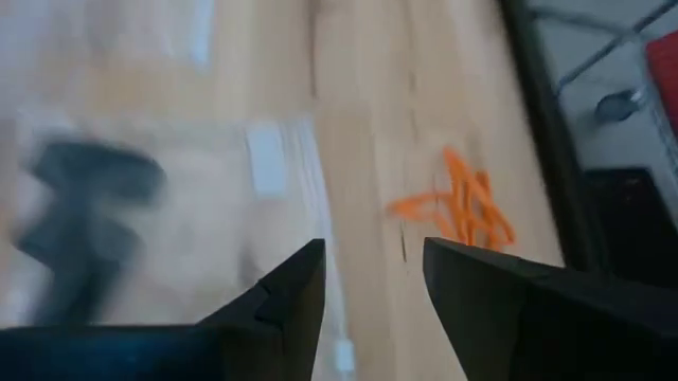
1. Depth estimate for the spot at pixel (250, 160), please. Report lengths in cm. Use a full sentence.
The spot at pixel (250, 160) has a depth from the camera of 20.7 centimetres.
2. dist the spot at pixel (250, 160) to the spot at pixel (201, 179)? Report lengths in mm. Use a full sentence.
The 3D distance between the spot at pixel (250, 160) and the spot at pixel (201, 179) comes to 30 millimetres.
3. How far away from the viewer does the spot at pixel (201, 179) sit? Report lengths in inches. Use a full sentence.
The camera sees the spot at pixel (201, 179) at a depth of 7.7 inches.
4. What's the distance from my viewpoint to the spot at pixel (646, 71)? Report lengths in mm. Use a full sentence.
Looking through the camera, the spot at pixel (646, 71) is about 960 millimetres away.
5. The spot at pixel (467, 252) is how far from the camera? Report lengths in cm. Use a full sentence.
In camera coordinates, the spot at pixel (467, 252) has a depth of 8.6 centimetres.
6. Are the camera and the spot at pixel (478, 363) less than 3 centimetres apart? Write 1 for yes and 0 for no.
0
